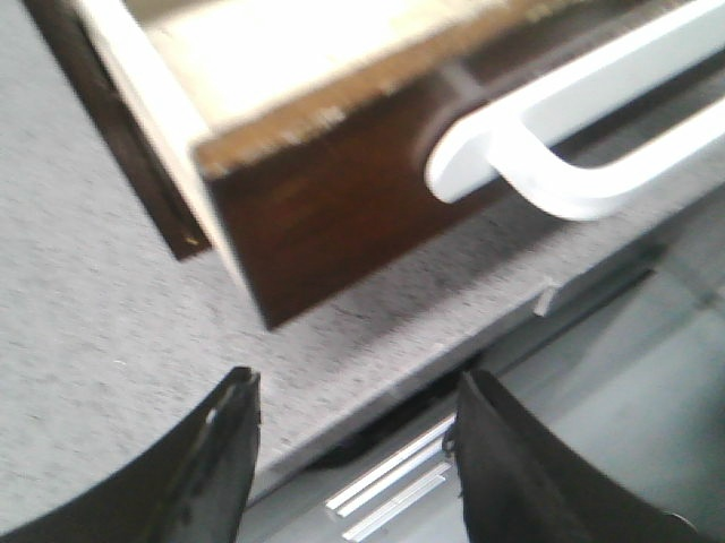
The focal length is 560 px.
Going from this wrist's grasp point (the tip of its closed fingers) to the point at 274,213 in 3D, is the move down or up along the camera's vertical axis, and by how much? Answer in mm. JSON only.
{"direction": "up", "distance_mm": 41}

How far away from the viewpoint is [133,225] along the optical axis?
1.096ft

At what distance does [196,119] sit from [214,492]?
0.088m

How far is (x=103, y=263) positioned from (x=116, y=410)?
88 mm

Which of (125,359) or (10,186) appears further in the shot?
(10,186)

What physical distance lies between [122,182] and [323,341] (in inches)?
6.63

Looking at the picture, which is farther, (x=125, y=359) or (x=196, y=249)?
(x=196, y=249)

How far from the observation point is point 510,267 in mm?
307

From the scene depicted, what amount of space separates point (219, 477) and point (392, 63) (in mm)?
85

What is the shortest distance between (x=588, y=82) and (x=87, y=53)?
0.560 ft

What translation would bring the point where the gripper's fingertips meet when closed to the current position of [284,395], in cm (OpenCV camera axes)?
(-3.9, 4.0, 16.2)

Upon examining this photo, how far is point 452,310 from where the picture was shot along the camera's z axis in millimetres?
297

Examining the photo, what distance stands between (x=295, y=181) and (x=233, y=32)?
142mm

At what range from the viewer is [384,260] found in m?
0.171

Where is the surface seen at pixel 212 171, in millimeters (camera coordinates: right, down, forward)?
(-28, -15, 106)

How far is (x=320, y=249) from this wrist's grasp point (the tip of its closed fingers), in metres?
0.045

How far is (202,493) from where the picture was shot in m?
0.072

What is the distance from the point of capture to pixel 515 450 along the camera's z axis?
0.084 meters

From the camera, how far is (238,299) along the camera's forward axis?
307 mm

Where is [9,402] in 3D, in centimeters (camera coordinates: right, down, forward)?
(-17.5, 7.6, 27.9)

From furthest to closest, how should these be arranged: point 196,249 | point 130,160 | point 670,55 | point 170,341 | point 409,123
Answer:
point 196,249 → point 170,341 → point 130,160 → point 670,55 → point 409,123

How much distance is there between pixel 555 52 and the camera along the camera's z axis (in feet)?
0.460

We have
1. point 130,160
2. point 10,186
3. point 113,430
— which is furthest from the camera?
point 10,186

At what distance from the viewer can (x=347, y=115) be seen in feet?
0.373

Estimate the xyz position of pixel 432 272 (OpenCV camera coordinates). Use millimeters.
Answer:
(38, 13, 311)

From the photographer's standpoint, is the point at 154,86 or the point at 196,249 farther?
the point at 196,249

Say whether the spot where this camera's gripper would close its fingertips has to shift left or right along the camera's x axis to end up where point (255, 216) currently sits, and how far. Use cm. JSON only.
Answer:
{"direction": "left", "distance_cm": 2.3}
